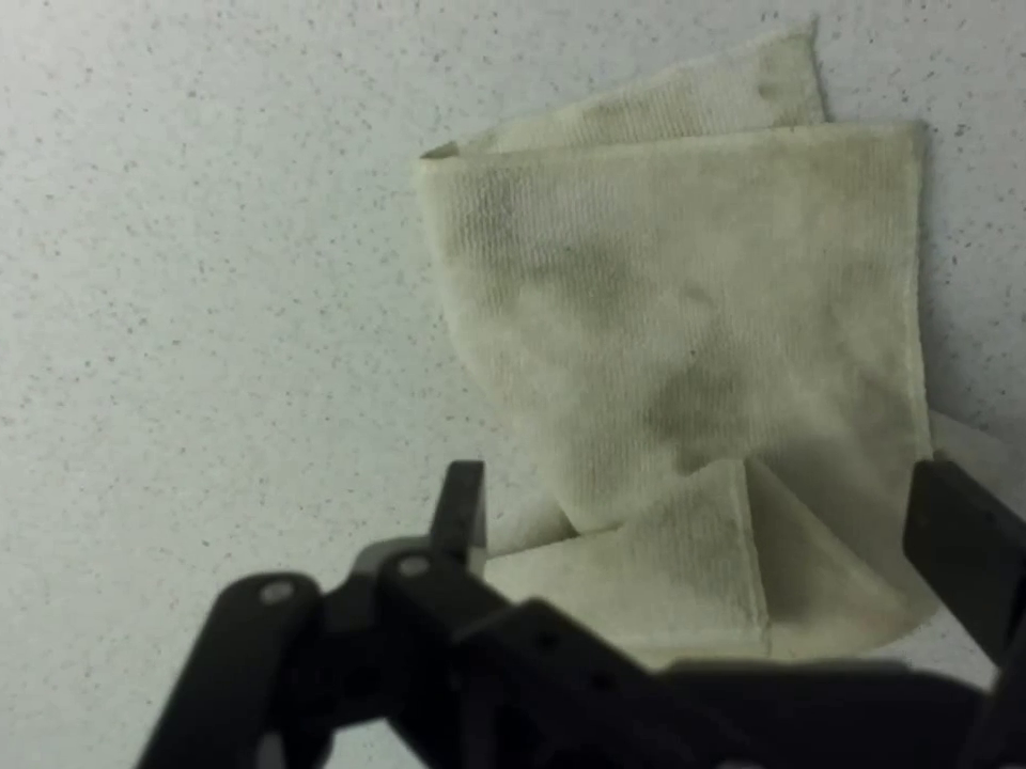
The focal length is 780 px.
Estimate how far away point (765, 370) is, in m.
0.271
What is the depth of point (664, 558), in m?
0.231
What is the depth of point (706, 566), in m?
0.226
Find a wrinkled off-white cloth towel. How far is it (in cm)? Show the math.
Location: (672, 225)
Edge pixels: (491, 400), (916, 324)
Apparent size = √((916 - 491)² + (400 - 324)²) = 432 px
Real size ≈ 14.6 cm
Depth = focal length · real size / apparent size = 780 · 14.6 / 432 = 26.4 cm
